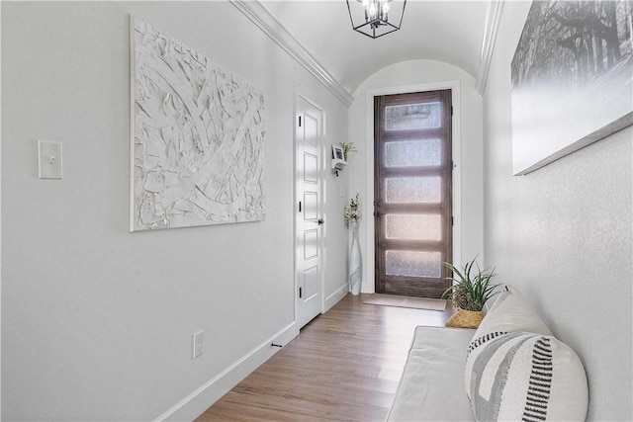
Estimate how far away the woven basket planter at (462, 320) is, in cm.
215.0
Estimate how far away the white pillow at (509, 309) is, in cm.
122.7
